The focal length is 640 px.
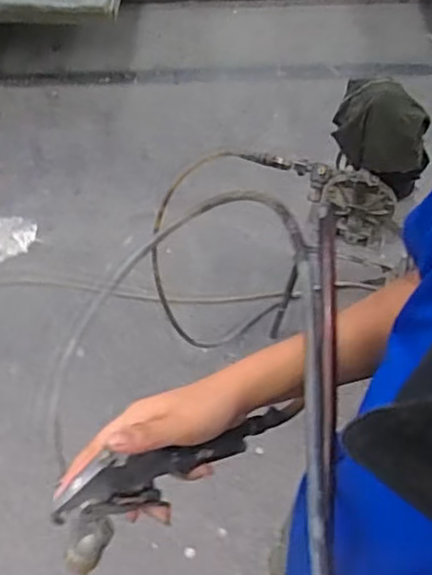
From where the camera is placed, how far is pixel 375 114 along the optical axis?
1074mm

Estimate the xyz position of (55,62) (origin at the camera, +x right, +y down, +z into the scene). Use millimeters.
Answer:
(-547, -771, 2167)

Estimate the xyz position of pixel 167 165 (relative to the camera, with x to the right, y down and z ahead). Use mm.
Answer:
(-155, -391, 2027)

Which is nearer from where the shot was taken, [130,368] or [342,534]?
[342,534]

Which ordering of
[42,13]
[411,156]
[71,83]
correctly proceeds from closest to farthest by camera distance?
[411,156], [42,13], [71,83]

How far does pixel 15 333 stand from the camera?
171.6cm

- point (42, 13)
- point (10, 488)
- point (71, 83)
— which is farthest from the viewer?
point (71, 83)

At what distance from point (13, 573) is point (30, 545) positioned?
6.2cm

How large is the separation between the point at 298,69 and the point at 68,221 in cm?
100.8

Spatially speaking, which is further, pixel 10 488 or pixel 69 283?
pixel 69 283

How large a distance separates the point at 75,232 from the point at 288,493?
93.1 centimetres

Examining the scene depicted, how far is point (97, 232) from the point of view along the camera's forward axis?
6.125 feet

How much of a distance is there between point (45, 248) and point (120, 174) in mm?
345

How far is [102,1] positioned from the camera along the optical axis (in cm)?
185.6

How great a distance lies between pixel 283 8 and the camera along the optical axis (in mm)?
2387

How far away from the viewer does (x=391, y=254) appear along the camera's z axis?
1339mm

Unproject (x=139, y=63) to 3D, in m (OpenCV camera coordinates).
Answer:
(-0.270, -0.794, 2.233)

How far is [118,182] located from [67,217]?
199 mm

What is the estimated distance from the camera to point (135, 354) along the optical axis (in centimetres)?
165.9

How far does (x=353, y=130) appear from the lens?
1111mm

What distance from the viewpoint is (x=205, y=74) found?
223.3cm

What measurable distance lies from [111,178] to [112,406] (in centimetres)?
74.8
